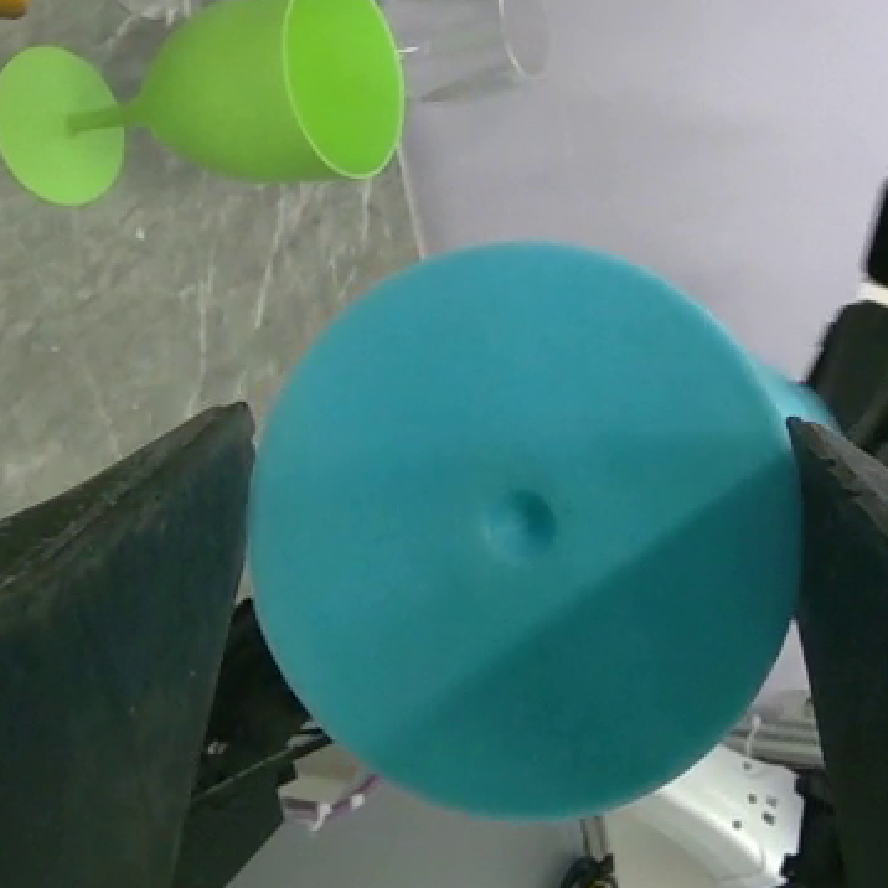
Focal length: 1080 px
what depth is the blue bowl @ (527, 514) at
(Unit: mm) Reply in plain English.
The camera sees the blue bowl @ (527, 514) at a depth of 138 millimetres.
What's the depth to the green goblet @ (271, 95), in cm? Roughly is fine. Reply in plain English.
The depth of the green goblet @ (271, 95) is 41 centimetres.
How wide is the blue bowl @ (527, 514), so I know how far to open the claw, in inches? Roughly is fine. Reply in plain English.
The breadth of the blue bowl @ (527, 514) is about 3 inches.
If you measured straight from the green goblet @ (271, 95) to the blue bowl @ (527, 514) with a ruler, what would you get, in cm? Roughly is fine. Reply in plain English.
The actual distance between the green goblet @ (271, 95) and the blue bowl @ (527, 514) is close to 31 centimetres.
